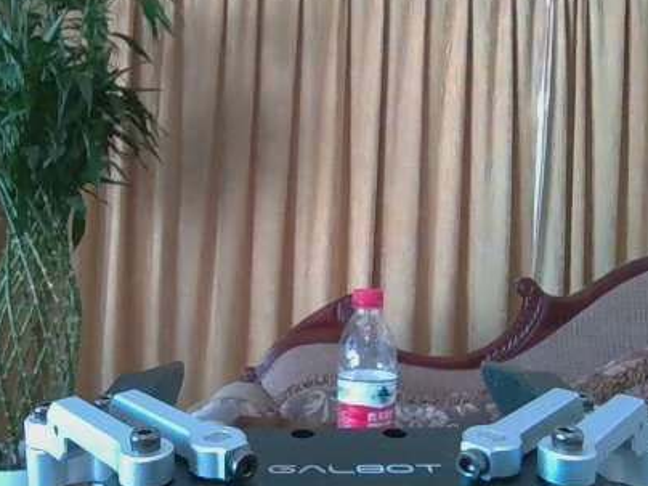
Question: Give the depth of the bottle located at (364, 361) relative to the camera. A rough figure will do.
Answer: 65 cm

Question: Give me the range from the camera to the surface at (597, 21). A rough figure will do.
Answer: 257 cm

Question: What's the range from the camera to the surface at (132, 122)? A rough figure will do.
Answer: 221 cm

Question: From the bottle located at (364, 361), how far is the surface at (132, 122)? A rough figure will do.
Answer: 181 cm

